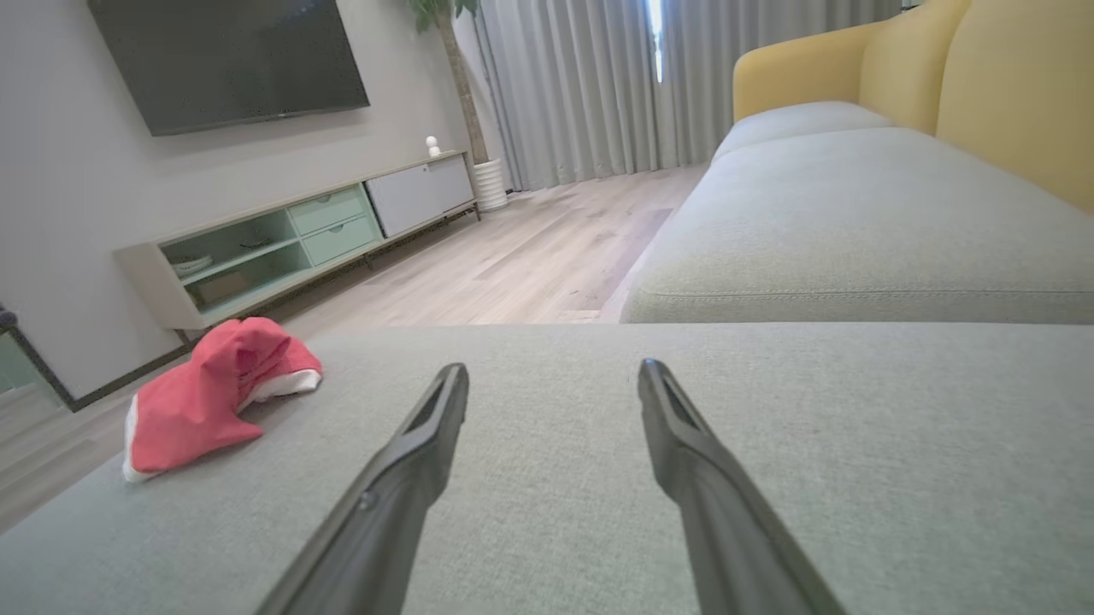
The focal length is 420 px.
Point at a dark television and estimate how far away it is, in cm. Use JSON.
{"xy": [226, 61], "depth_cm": 181.9}
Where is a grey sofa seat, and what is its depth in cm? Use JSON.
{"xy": [902, 428], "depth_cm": 20.8}
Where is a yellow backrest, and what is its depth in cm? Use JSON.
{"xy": [1008, 108], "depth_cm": 71.2}
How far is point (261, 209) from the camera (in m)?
1.796
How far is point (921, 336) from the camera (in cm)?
28.8
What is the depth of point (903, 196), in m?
0.558
